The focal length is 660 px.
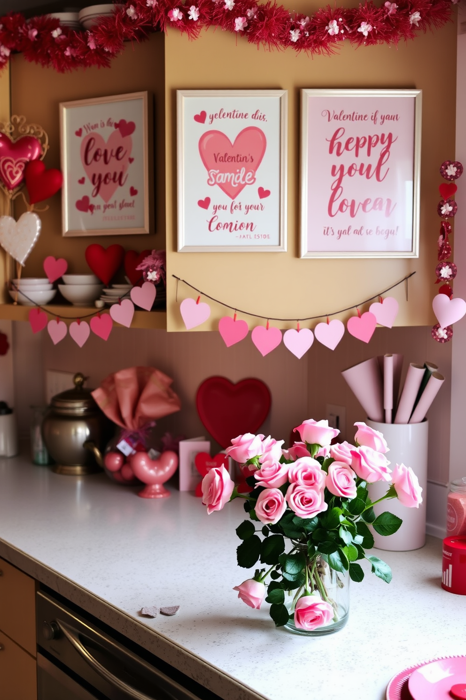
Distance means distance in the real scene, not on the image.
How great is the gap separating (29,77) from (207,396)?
3.38ft

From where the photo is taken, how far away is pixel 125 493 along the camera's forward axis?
6.16 ft

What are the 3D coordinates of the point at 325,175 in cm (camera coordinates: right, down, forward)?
(20, -38, 144)

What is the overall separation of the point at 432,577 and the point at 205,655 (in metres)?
0.55

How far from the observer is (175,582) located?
1.33 meters

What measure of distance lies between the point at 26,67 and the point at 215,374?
1.02m

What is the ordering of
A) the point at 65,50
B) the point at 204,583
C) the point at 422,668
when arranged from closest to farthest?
1. the point at 422,668
2. the point at 204,583
3. the point at 65,50

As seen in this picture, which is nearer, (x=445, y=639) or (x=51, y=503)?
(x=445, y=639)

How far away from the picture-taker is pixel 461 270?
1.46 m

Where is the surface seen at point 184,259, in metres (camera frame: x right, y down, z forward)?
(-0.11, -0.20, 1.47)

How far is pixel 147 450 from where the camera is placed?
6.36 feet

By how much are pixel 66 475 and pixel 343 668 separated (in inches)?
48.2

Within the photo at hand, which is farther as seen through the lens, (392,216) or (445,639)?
(392,216)

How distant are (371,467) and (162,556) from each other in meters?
0.61

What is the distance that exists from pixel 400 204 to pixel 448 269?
0.17 m

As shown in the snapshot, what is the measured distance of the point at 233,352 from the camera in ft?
6.38

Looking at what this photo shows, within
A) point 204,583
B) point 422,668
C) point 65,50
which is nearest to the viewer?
point 422,668

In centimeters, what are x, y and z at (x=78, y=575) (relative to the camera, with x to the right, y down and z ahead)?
(-32, 46, 136)

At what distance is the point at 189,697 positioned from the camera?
1.11 metres

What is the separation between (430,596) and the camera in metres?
1.28

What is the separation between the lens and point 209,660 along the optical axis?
1058 mm

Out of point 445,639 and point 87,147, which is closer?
point 445,639

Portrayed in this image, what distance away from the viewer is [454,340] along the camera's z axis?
4.98 ft
